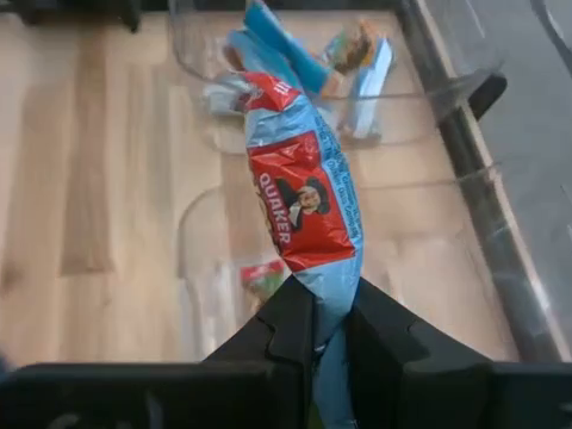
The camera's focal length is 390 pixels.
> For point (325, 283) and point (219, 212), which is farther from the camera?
The farther one is point (219, 212).
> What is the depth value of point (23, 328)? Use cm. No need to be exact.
Maybe 28 cm.
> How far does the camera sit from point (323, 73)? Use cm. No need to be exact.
About 35 cm.
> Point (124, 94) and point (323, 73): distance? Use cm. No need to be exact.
It's about 19 cm.
